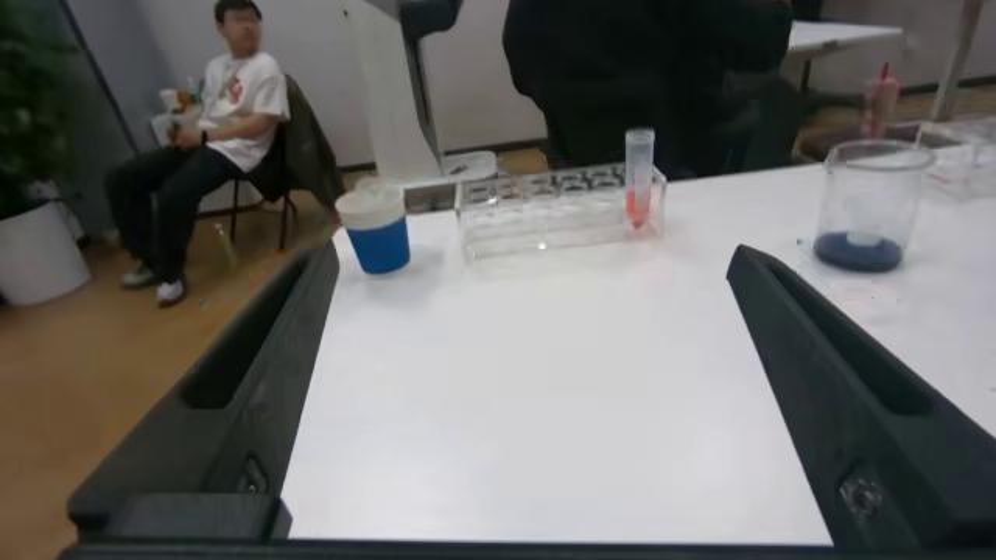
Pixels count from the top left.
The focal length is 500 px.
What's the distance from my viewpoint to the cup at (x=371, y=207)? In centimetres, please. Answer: 58.9 centimetres
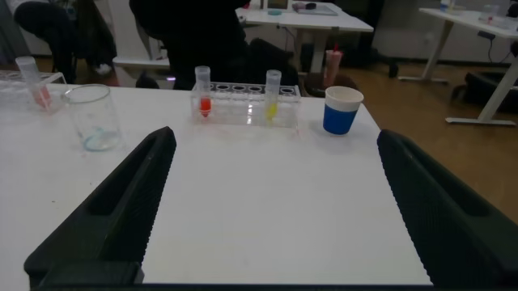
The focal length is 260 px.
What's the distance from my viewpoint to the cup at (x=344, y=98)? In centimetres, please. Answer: 55.1 centimetres
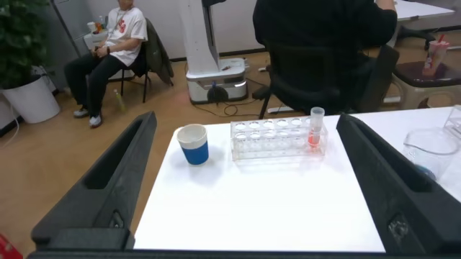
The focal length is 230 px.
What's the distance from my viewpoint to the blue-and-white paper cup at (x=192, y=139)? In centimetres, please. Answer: 61.0 centimetres
